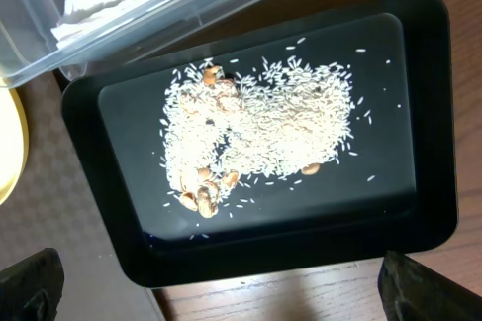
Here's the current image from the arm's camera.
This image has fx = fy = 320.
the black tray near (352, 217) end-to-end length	28cm.
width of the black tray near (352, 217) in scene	19cm.
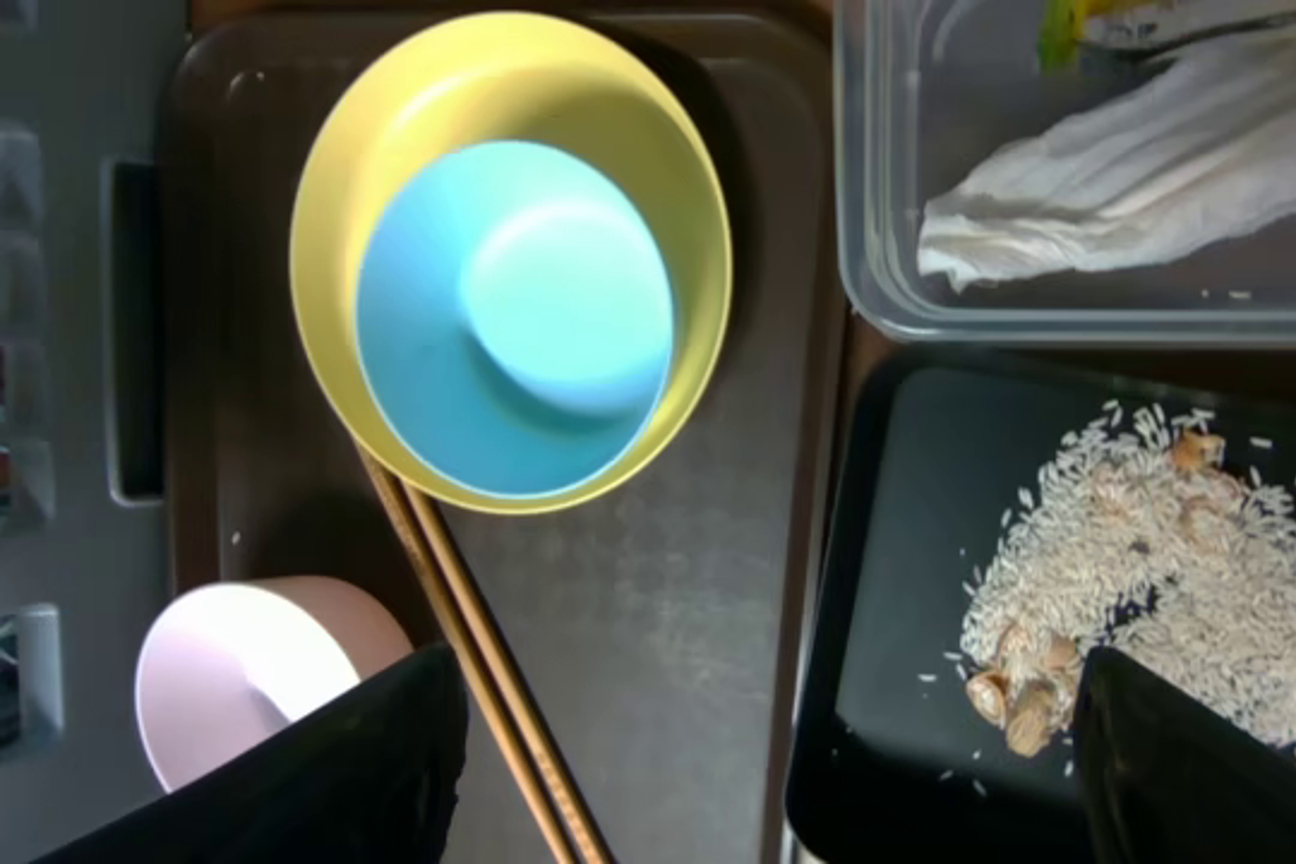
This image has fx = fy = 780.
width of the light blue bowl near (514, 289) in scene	11cm.
